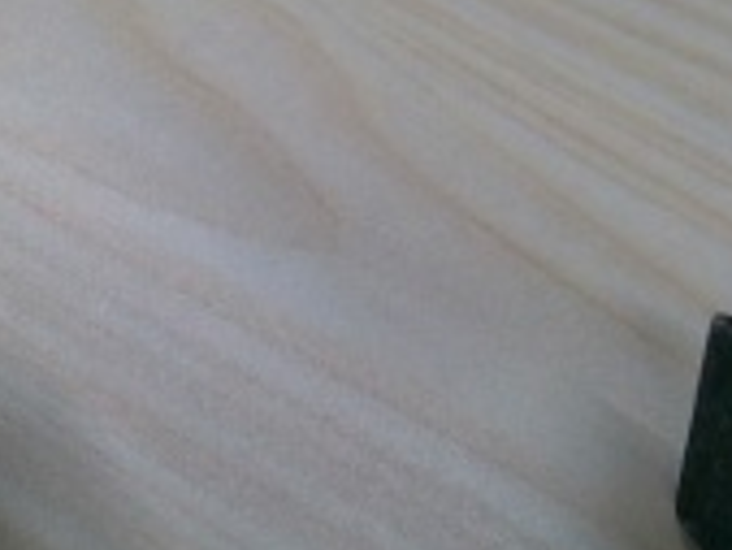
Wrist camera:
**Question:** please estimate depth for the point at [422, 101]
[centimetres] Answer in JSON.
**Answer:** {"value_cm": 13.2}

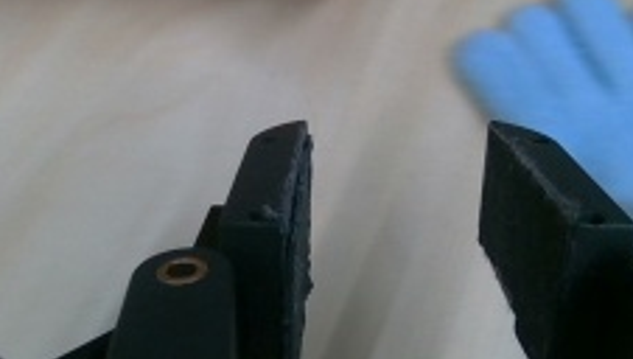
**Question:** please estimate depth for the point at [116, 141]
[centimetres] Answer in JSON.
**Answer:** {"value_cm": 15.7}

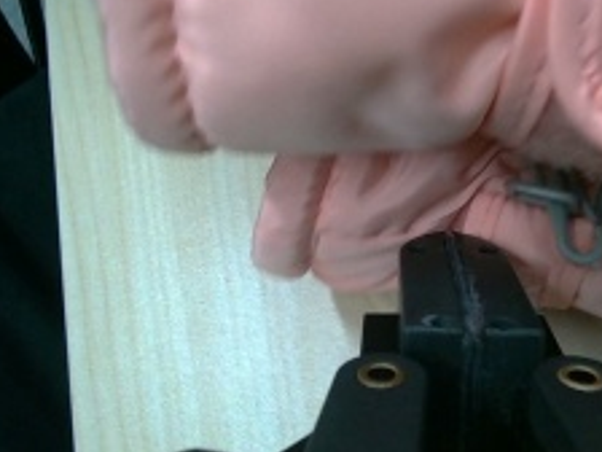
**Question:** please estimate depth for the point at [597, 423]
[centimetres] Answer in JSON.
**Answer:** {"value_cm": 5.7}

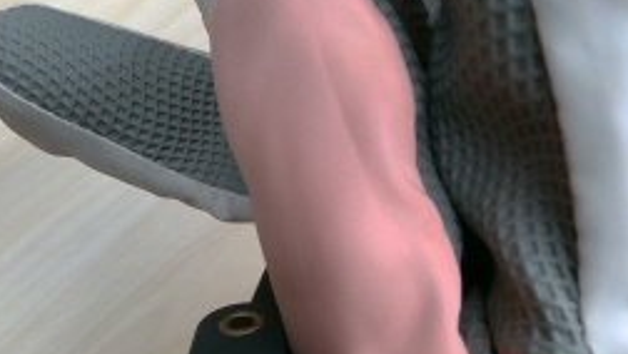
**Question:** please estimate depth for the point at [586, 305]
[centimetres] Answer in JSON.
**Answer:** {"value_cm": 5.6}

